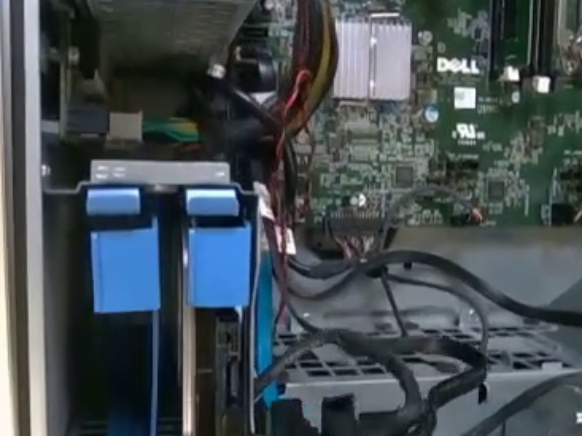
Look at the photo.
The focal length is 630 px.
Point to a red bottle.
There isn't a red bottle in this view.
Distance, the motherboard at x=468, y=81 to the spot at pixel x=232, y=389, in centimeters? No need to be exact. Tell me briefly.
Around 24cm, point to point.
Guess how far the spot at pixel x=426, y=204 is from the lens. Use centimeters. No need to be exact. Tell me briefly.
The depth is 37cm.
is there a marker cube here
no
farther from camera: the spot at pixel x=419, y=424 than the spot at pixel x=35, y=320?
yes
